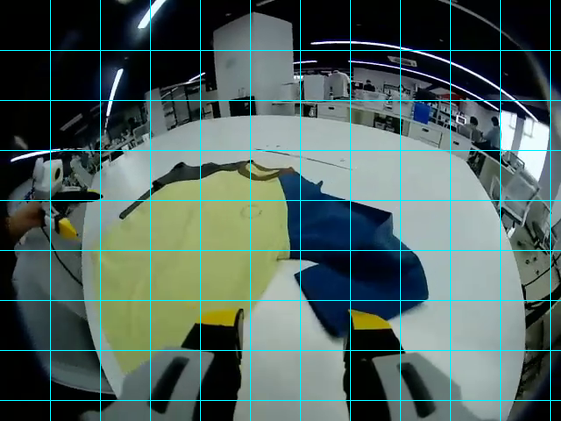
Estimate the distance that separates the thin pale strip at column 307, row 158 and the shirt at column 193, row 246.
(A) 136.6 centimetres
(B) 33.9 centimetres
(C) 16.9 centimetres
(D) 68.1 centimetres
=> B
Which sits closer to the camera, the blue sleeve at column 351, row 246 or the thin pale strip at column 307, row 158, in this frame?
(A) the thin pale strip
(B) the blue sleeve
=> B
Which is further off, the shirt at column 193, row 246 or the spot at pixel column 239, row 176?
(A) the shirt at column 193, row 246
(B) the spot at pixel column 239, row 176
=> B
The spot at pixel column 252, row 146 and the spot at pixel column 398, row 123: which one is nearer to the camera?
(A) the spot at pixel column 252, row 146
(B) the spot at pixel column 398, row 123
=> A
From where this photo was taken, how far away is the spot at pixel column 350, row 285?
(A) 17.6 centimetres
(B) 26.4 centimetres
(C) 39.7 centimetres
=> A
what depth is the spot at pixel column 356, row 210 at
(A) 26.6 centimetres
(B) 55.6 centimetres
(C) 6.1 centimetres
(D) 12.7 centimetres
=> A
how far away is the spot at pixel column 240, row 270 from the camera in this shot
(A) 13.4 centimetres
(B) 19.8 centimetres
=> B
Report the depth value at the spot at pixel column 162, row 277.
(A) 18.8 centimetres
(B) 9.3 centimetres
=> A
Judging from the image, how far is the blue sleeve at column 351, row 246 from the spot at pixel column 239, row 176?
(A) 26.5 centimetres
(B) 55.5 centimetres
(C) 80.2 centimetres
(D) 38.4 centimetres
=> A
